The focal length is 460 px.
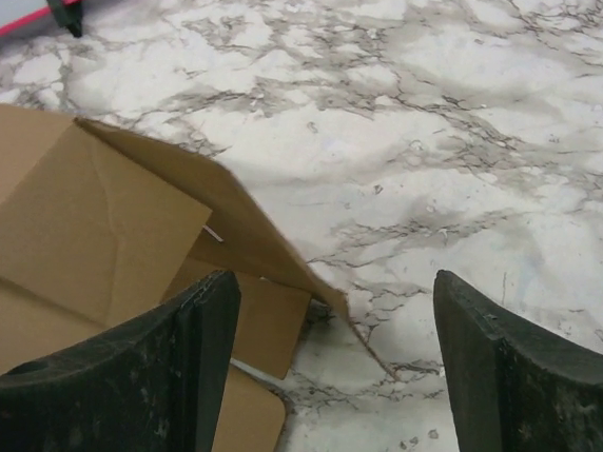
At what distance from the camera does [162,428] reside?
0.305 feet

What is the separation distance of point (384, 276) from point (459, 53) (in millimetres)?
195

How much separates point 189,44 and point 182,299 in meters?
0.386

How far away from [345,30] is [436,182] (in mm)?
172

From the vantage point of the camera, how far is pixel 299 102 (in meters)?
0.382

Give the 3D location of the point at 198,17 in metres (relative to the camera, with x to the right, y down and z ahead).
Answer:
(-0.099, -0.204, 0.455)

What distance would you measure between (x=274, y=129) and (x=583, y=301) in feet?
0.848

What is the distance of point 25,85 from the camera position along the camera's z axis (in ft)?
1.592

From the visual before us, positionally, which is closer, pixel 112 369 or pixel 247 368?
pixel 112 369

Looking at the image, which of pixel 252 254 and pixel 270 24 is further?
pixel 270 24

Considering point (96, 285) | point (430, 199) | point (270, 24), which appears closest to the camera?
point (96, 285)

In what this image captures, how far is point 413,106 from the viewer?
349mm

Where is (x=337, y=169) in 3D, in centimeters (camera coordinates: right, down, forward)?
(2.8, -4.3, 34.7)

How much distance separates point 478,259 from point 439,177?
0.219 feet

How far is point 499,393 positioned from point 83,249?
14.2cm

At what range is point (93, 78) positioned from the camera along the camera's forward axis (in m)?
0.462

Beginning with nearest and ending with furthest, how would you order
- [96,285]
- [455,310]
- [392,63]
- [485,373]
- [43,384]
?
[43,384], [485,373], [455,310], [96,285], [392,63]

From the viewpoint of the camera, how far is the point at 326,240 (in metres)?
0.328

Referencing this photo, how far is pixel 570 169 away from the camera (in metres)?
0.295

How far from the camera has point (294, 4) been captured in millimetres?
427

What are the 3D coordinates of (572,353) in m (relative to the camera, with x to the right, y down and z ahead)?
(0.047, 0.022, 0.075)

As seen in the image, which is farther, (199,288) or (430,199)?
(430,199)

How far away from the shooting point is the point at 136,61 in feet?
1.492
